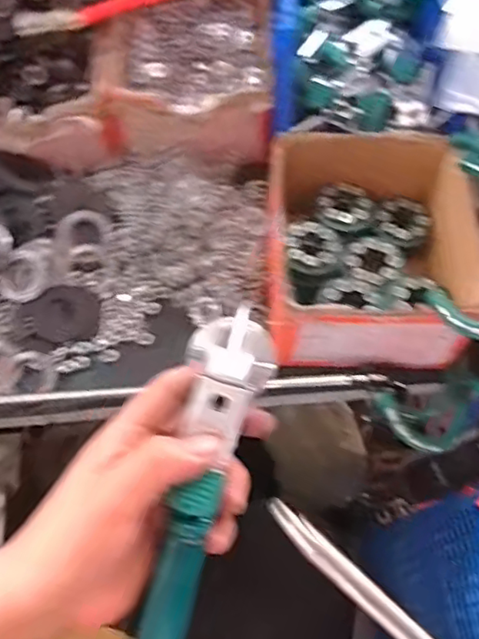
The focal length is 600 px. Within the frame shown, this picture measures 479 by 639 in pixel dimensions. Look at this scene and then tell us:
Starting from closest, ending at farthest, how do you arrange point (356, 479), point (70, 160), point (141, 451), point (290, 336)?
1. point (141, 451)
2. point (290, 336)
3. point (70, 160)
4. point (356, 479)

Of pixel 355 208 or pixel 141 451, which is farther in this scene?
pixel 355 208

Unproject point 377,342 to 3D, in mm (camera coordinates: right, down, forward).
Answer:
(99, 18, 436)

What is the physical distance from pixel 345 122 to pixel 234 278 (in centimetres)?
15.3

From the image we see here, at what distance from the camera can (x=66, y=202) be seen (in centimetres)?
48.3

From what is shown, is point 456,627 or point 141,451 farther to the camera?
point 456,627

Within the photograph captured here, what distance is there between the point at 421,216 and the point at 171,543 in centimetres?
32.2

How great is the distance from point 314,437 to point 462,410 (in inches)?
11.85

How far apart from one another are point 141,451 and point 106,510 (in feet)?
0.095

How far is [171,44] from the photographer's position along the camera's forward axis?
1.796 feet

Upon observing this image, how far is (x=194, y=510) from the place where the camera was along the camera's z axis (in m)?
0.269

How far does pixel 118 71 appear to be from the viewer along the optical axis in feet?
1.644

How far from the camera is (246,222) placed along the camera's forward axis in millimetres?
478

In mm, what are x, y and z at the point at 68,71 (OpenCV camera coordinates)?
(-144, -204, 518)

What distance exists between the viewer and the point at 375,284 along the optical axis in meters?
0.450

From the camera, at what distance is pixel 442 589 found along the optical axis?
625 millimetres

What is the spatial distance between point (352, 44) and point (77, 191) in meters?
0.257

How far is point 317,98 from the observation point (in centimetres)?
50.8

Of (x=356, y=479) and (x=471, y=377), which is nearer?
(x=471, y=377)

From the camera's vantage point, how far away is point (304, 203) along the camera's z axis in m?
0.487

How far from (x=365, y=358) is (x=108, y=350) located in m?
0.189

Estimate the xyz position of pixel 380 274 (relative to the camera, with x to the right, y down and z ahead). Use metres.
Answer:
(0.104, -0.031, 0.454)

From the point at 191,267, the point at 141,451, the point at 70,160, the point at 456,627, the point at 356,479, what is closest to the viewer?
the point at 141,451
